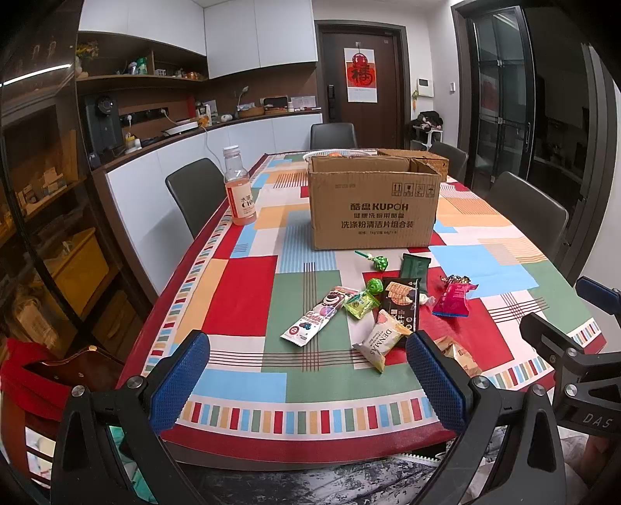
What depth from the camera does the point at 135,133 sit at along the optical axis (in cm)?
115.8

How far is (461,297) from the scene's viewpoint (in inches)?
11.00

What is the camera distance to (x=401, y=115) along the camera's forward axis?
2.138 m

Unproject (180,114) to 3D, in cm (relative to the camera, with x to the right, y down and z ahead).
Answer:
(-120.8, -142.2, 169.7)

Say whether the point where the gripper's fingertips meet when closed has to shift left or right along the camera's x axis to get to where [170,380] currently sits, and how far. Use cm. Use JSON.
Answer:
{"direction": "left", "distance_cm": 5.0}

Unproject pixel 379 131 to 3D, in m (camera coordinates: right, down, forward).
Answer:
(0.818, -1.513, 2.341)

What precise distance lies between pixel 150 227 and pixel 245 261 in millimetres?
841

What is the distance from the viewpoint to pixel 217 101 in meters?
1.947

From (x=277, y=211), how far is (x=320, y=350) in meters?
0.429

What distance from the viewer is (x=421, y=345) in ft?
0.303

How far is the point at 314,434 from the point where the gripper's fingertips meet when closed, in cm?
15.2

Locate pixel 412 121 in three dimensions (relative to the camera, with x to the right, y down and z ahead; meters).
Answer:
(1.117, -1.517, 2.034)

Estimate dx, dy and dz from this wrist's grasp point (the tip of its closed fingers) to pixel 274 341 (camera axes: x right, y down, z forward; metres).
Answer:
(-0.042, 0.066, 0.168)

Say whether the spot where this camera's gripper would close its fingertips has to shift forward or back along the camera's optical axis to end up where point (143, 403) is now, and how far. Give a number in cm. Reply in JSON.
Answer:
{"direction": "back", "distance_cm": 7.5}

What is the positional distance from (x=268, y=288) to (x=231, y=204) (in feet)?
0.897

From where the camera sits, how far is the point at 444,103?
1.683 m

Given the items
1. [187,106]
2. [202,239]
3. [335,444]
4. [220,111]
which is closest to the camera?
[335,444]

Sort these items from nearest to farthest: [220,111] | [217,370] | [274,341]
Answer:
[217,370] → [274,341] → [220,111]

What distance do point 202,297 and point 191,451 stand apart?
0.815 feet

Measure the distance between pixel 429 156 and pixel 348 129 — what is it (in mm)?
1237

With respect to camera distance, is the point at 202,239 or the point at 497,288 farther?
the point at 202,239

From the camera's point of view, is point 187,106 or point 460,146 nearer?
point 460,146

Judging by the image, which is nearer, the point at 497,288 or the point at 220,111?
the point at 497,288

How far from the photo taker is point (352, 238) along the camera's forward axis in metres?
0.427

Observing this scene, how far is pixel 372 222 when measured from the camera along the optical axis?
15.92 inches

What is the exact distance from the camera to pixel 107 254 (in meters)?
0.843

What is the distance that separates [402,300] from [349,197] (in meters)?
0.186
